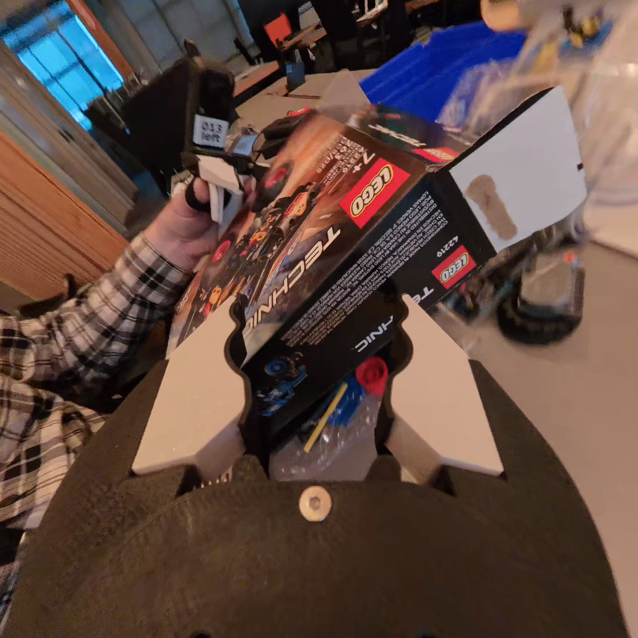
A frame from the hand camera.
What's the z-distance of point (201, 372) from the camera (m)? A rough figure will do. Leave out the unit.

0.08

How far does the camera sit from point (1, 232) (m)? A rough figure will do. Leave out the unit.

0.49

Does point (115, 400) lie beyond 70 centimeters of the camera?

No

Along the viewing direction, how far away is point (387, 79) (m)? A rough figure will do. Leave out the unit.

0.56

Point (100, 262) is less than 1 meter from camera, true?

Yes

